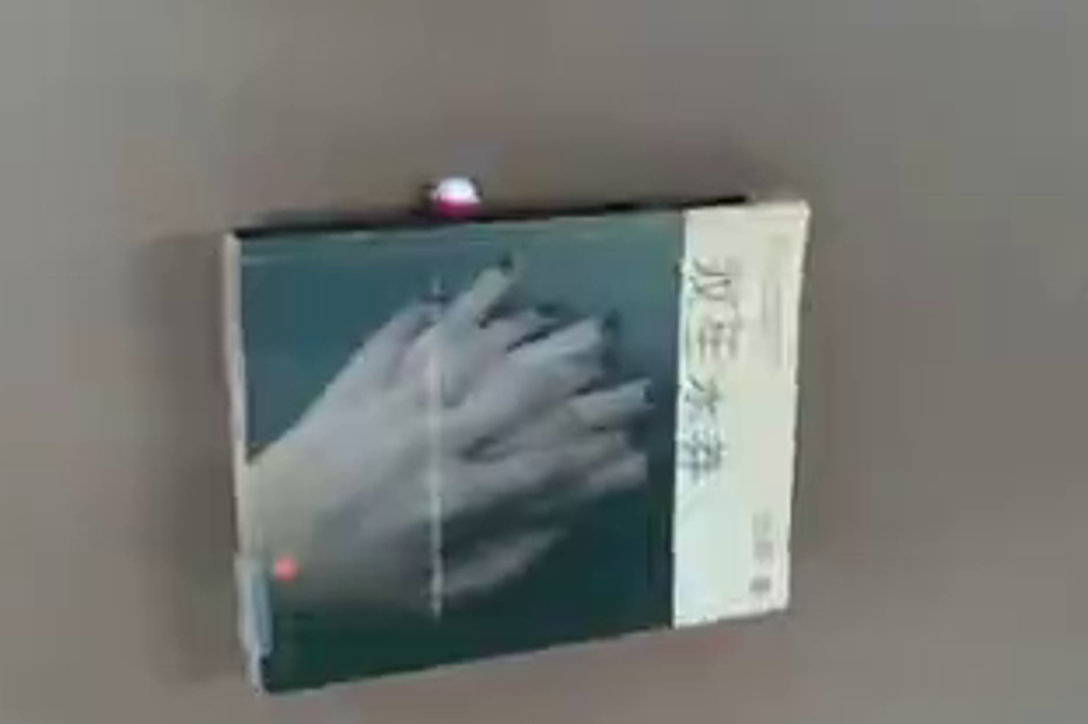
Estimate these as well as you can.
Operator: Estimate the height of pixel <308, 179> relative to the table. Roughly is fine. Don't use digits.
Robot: Zero centimetres.
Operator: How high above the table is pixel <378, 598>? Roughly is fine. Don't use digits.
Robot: Three centimetres.
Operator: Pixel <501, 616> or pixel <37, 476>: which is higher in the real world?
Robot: Pixel <501, 616>.
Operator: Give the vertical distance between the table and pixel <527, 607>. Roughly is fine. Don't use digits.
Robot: Two centimetres.
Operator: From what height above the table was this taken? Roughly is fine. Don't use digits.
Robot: Forty-six centimetres.
